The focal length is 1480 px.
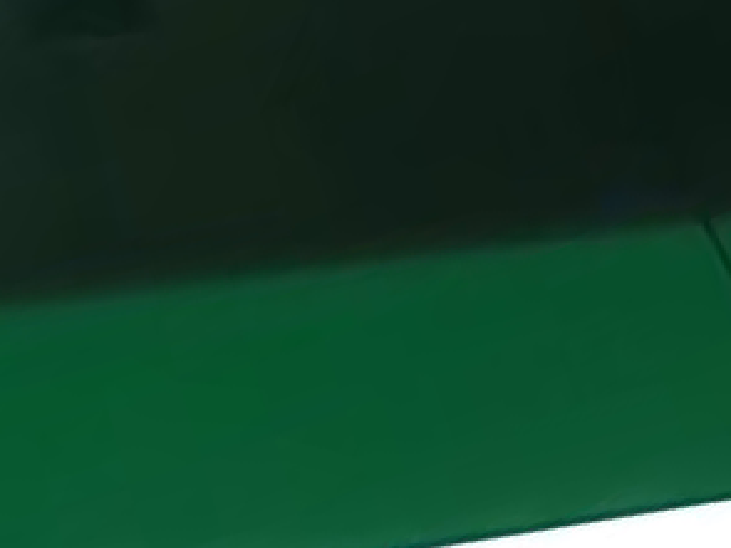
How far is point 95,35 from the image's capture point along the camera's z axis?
1.18m

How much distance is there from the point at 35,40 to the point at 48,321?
0.76 meters

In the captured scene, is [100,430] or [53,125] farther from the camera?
[53,125]

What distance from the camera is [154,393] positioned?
1.414ft

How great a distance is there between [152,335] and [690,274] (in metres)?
0.16

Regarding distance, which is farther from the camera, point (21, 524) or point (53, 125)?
point (53, 125)

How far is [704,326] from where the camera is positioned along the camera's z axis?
1.397ft

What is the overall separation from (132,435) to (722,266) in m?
0.18

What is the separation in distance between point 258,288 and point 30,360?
0.07 m

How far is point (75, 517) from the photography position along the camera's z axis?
41.8 cm

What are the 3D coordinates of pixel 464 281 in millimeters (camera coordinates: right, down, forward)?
(29, 2, 441)

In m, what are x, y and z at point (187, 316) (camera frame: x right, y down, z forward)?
(-0.053, 0.013, 0.438)

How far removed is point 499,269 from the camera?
1.453 feet

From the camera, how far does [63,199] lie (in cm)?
121.2

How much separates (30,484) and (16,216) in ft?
2.63

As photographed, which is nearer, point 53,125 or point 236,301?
point 236,301

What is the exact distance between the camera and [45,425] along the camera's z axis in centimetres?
42.3

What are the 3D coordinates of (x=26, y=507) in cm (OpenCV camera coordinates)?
(-9.6, 6.6, 41.7)

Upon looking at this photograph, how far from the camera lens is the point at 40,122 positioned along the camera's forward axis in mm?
1174

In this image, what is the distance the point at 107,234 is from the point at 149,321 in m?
0.84

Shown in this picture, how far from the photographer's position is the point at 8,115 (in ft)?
3.77
